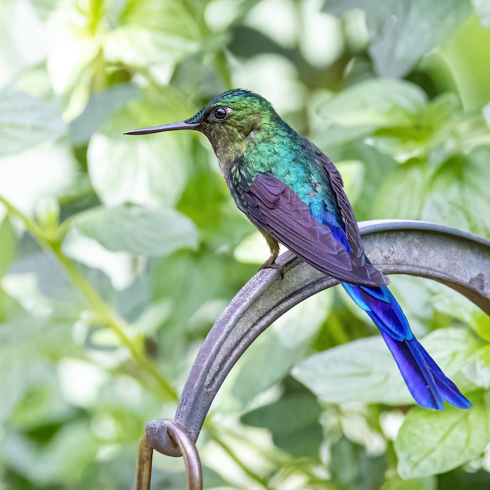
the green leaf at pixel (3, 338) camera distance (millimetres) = 295
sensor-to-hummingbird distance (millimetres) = 218
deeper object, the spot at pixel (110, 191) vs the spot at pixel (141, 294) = spot at pixel (141, 294)
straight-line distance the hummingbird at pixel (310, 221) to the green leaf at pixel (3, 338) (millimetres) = 108
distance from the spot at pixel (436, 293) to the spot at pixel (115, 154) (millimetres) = 91
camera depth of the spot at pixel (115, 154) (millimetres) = 304
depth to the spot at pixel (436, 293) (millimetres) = 269
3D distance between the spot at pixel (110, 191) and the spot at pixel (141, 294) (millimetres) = 66
